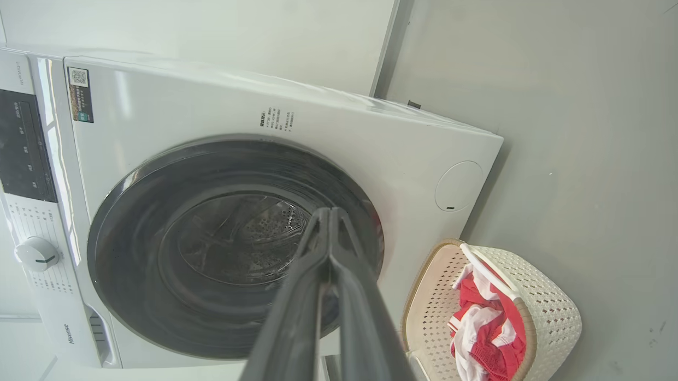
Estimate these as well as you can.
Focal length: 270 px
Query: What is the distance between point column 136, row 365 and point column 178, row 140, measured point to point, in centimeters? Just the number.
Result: 52.0
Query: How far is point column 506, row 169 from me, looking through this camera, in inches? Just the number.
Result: 21.3
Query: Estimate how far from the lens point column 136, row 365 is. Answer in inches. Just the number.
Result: 21.3
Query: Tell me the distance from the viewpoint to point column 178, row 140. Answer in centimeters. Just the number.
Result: 38.5
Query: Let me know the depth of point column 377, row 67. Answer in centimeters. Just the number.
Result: 108.7
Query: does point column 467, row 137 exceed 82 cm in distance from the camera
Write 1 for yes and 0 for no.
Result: 0
